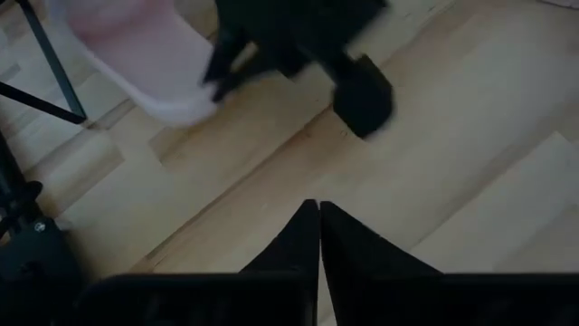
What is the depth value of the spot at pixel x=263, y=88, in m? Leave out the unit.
0.286
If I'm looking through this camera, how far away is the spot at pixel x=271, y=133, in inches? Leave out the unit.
10.9
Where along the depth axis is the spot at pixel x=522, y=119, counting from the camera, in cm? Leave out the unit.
24.3
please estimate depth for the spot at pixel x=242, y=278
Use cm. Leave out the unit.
3.5
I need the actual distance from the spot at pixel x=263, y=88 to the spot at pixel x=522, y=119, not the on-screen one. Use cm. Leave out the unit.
22.8
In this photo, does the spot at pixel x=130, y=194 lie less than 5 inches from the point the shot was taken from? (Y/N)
N
